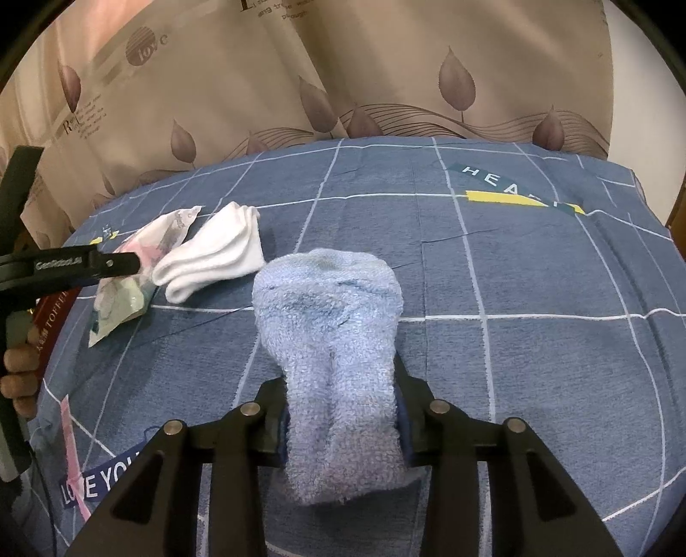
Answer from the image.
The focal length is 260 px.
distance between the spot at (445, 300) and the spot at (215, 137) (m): 0.426
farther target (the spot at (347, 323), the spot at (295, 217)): spot at (295, 217)
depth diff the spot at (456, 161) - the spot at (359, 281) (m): 0.133
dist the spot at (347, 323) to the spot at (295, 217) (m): 0.142
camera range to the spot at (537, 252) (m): 0.150
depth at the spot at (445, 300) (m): 0.142
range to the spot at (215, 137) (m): 0.348
